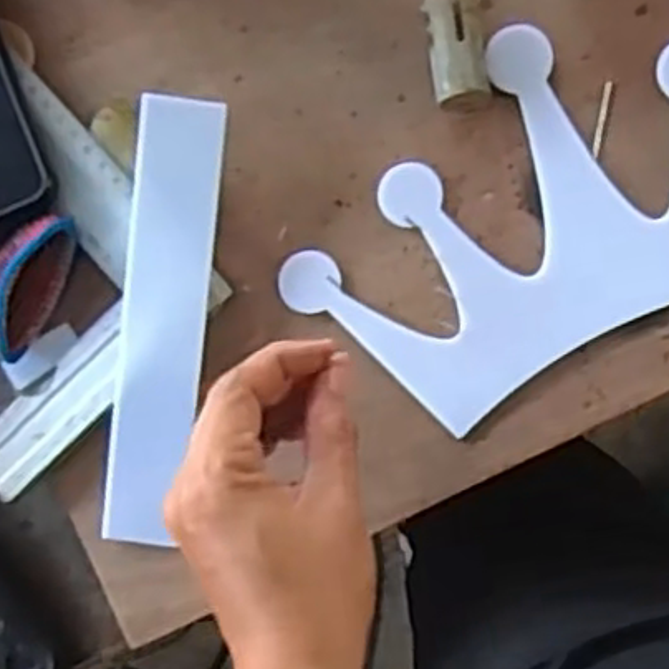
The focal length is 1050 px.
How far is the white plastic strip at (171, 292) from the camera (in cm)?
49.9
